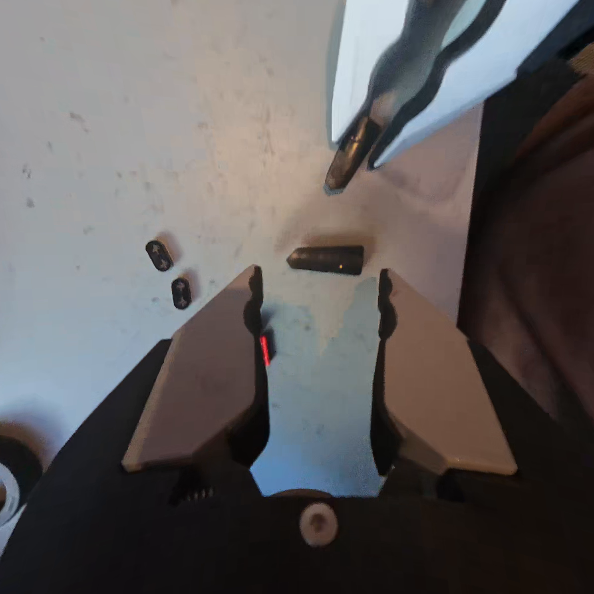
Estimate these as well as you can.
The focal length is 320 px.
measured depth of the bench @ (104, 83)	14.8 cm.
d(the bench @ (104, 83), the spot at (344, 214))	11.9 cm.
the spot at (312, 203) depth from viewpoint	16.2 cm.
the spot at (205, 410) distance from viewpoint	7.4 cm.
